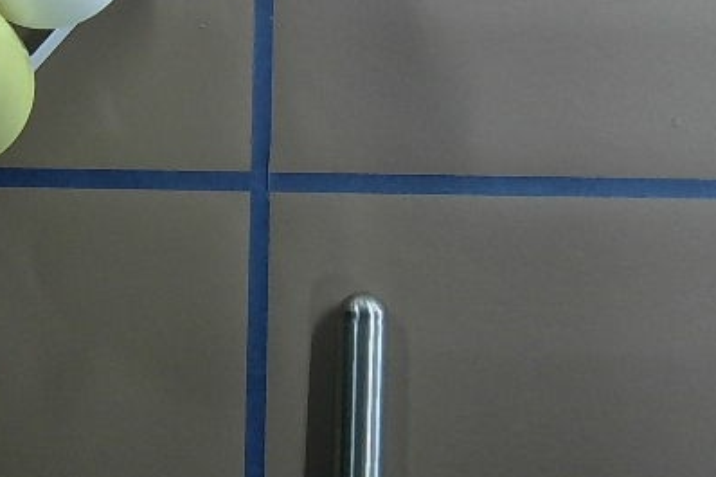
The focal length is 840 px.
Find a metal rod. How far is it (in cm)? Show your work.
Position in the image: (362, 355)
Endpoints: (339, 435), (382, 436)
Span in pixels = sqrt((382 - 339)^2 + (436 - 435)^2) = 43 px
True span: about 2.0 cm
Distance = focal length * true span / span in pixels = 840 * 2.0 / 43 = 39.1 cm
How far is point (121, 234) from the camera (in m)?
0.415
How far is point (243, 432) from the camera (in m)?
0.405
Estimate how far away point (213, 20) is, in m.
0.424
